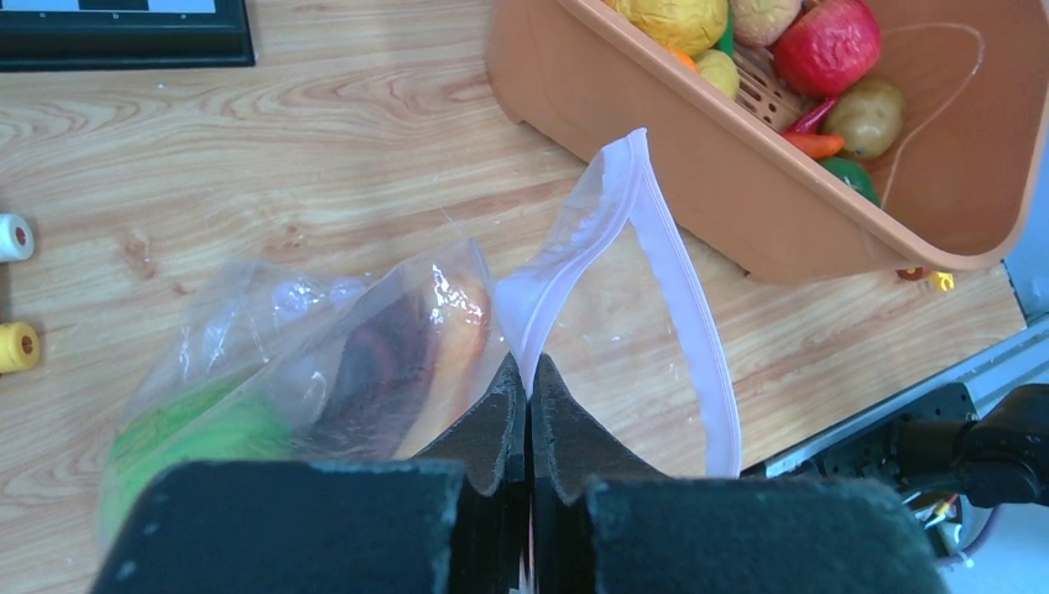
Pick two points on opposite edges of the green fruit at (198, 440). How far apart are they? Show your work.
Physical span ≈ 10.9 cm
Edges: (106, 482), (271, 408)
Span in the image = √((271 - 106)² + (482 - 408)²) = 181 px
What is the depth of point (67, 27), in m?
0.311
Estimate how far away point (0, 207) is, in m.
0.316
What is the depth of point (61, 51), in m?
0.325
